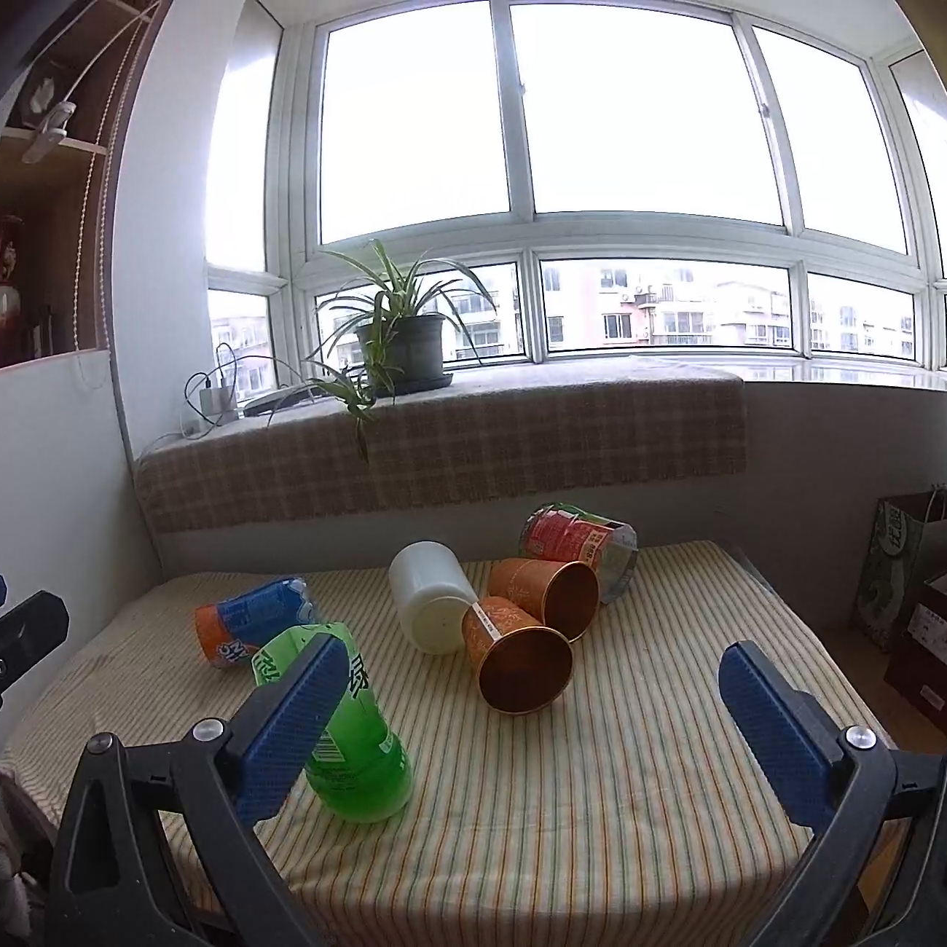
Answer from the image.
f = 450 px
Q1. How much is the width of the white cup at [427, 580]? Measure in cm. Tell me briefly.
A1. For the white cup at [427, 580], the width is 7 cm.

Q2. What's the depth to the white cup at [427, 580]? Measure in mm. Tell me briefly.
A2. The white cup at [427, 580] is at a depth of 368 mm.

